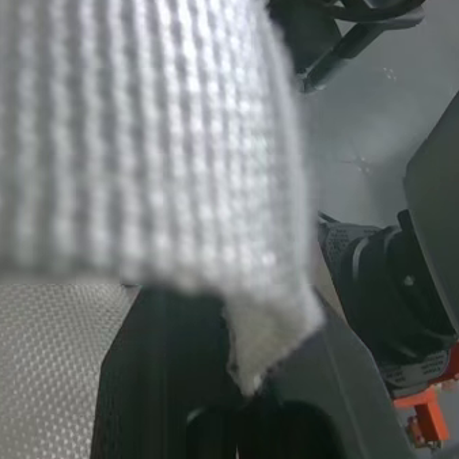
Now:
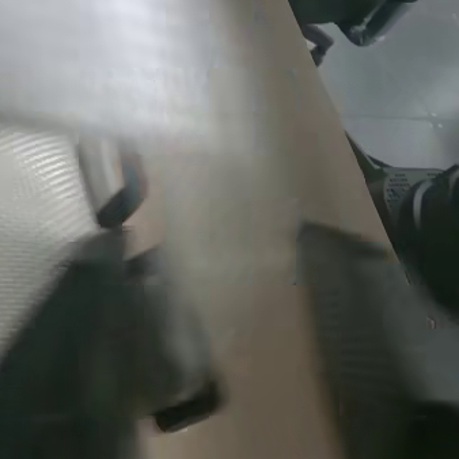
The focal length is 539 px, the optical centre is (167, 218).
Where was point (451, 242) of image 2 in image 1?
[384, 297]
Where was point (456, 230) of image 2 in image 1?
[389, 286]
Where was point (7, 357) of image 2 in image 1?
on the gripper
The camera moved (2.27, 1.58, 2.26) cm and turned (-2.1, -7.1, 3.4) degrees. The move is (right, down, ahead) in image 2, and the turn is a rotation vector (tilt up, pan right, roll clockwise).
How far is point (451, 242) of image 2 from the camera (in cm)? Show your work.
Same point in image 1: (384, 297)
Lens distortion: small
Without the rotation = (384, 297) rotated by (2.1, 7.1, -3.4) degrees = (469, 265)
Parallax in y = 265 - 242 = 23 px
Pixels from centre = 265 - 218 = 47 px
Depth = (focal length × move down - pixels from centre × move ahead) / parallax = (539 × 1.58 - 47 × 2.26) / 23 = (851.62 - 106.22) / 23 = 745.4 / 23 = 32.4 cm
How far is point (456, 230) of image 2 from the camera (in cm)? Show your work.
Same point in image 1: (389, 286)
Lens distortion: small
Without the rotation = (389, 286) rotated by (2.1, 7.1, -3.4) degrees = (474, 254)
Parallax in y = 254 - 230 = 24 px
Pixels from centre = 254 - 218 = 36 px
Depth = (focal length × move down - pixels from centre × move ahead) / parallax = (539 × 1.58 - 36 × 2.26) / 24 = (851.62 - 81.36) / 24 = 770.26 / 24 = 32.1 cm
